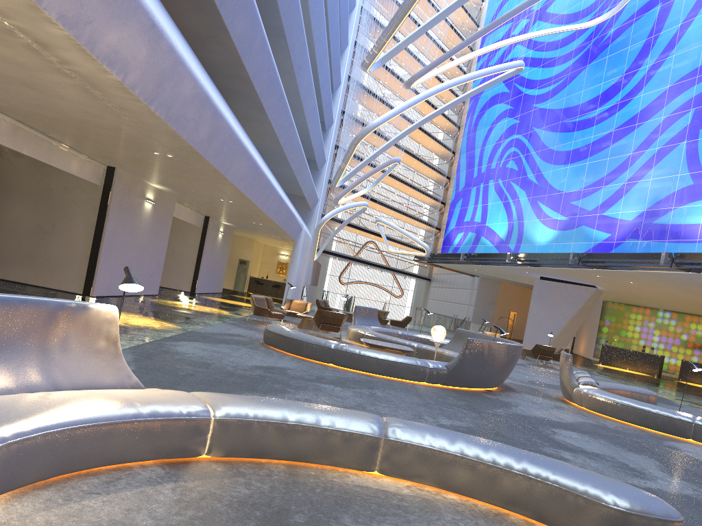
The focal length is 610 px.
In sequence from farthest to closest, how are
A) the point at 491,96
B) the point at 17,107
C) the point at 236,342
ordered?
1. the point at 491,96
2. the point at 236,342
3. the point at 17,107

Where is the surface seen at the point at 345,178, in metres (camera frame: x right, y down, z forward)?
(-0.25, -5.04, 29.06)

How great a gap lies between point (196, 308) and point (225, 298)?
8.40 meters

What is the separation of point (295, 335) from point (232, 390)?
434cm

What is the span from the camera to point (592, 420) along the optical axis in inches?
410

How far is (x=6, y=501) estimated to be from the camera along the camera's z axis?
3.22 m

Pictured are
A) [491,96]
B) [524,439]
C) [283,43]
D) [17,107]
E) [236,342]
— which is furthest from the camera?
[491,96]

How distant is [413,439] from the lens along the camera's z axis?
189 inches

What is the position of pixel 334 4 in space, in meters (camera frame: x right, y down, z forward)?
(-0.74, -12.84, 27.91)

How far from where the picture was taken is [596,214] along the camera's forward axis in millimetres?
27194

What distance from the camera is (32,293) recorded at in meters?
13.9

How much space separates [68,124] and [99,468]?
8971 millimetres

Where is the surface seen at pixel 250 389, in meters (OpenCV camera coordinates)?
(-1.24, 1.30, 7.49)

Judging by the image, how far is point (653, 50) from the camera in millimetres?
25682

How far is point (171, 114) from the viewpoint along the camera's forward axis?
30.8 feet

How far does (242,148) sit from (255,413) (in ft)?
33.2

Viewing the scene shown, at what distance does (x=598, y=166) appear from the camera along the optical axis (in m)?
27.7

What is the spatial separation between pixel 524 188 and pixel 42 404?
32.2 metres

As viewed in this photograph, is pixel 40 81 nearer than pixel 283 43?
Yes

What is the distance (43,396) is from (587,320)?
4031 centimetres

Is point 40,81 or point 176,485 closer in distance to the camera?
point 176,485

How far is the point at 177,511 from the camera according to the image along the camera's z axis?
11.4 feet

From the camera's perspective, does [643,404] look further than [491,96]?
No
